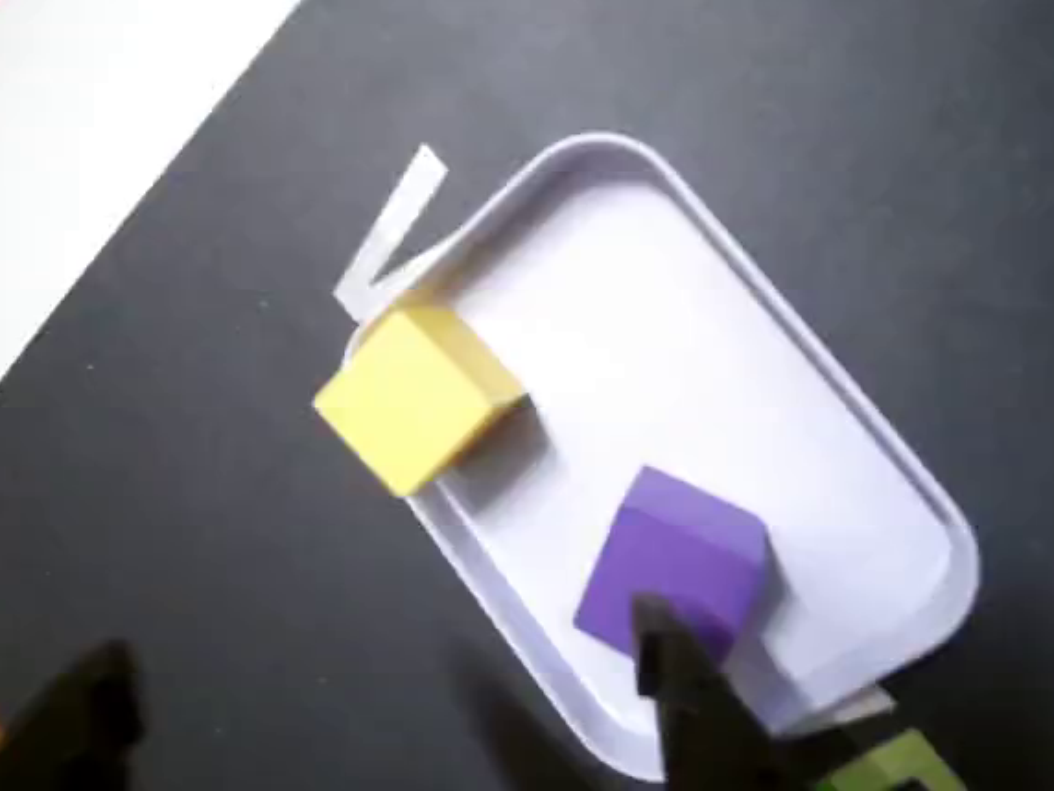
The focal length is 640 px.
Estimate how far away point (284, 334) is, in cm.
16.9
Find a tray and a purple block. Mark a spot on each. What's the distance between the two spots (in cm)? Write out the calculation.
Tray: pixel (736, 330), depth ~ 13.4 cm
Purple block: pixel (680, 561), depth ~ 11.6 cm
Gap in the image plane ~ 4.5 cm
Depth gap = 13.4 - 11.6 = 1.8 cm
Straight-line distance = sqrt(gap in the image plane**2 + depth gap**2) = sqrt(4.5**2 + 1.8**2) = 4.8 cm
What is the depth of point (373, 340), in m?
0.131
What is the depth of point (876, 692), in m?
0.131
